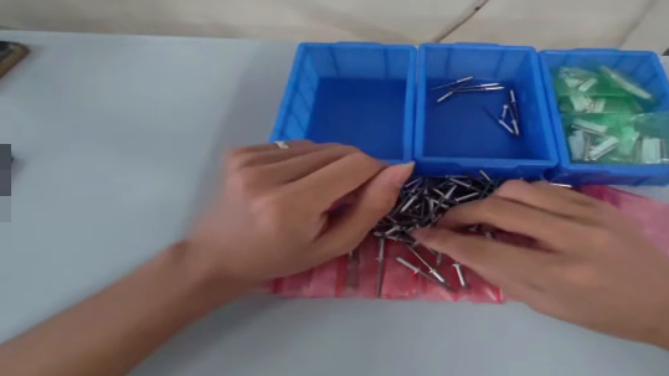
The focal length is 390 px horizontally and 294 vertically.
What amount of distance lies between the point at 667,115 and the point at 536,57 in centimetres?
11.3

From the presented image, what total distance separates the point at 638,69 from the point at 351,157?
0.286 meters

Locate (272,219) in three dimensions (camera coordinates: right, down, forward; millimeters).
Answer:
(-24, 16, 177)

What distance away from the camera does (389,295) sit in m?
0.250

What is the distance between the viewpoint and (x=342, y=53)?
1.060ft

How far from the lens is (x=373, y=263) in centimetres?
25.6

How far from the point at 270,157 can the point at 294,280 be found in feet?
0.391

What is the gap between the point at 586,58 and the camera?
27.8 cm

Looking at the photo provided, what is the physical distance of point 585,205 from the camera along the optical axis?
189mm

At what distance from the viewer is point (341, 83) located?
0.362 metres

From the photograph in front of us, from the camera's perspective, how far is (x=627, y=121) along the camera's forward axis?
0.789 ft

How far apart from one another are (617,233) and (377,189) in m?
0.127

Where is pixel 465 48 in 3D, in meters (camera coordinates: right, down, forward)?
(0.107, -0.153, 0.293)

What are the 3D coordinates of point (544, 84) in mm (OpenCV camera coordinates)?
(159, -104, 263)

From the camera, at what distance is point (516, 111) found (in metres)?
0.304

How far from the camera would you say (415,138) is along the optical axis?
0.852 ft

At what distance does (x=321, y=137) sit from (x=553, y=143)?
0.186 m
